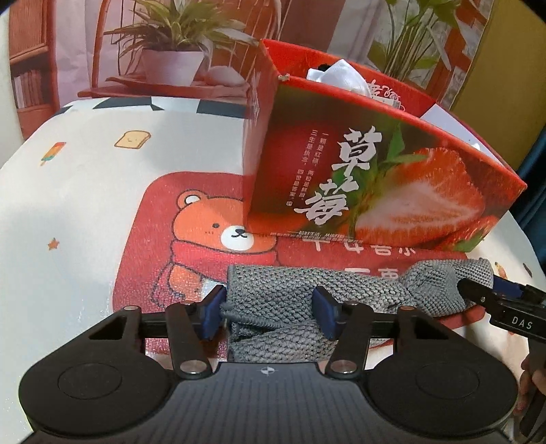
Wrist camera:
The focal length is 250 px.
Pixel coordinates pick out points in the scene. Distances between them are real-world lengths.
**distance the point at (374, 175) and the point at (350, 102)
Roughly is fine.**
2 inches.

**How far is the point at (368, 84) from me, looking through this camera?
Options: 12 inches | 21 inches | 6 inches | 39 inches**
12 inches

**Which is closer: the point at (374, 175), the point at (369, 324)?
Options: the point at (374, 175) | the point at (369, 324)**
the point at (369, 324)

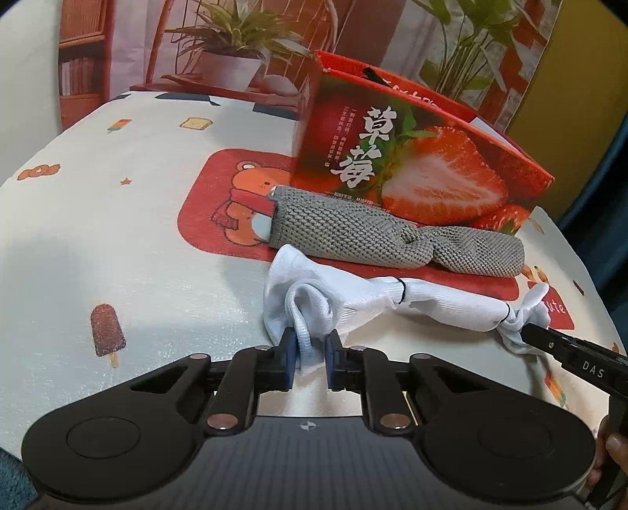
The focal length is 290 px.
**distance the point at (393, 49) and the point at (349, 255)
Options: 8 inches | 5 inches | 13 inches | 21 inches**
21 inches

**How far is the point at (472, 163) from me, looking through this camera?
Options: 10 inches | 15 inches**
10 inches

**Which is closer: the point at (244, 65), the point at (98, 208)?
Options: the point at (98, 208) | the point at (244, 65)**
the point at (98, 208)

